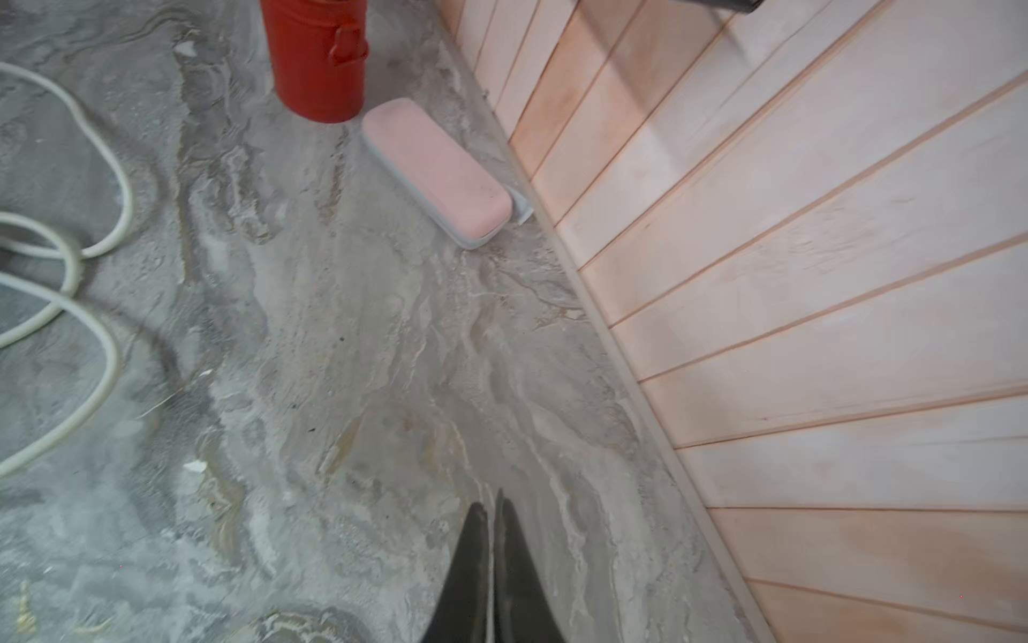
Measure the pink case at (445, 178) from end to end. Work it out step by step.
Physical size ~ 17.4 cm
Edge pixels: (375, 107), (496, 231)
Size in the image = sqrt((496 - 375)**2 + (231 - 107)**2) = 173 px
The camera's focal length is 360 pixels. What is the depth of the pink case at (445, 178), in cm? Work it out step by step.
Distance = focal length * physical size / size in the image = 360 * 17.4 / 173 = 36.2 cm
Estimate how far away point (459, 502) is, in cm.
29.5
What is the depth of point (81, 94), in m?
0.315
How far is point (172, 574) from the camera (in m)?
0.225
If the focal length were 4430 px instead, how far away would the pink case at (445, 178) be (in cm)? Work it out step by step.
Distance = focal length * physical size / size in the image = 4430 * 17.4 / 173 = 445.6 cm
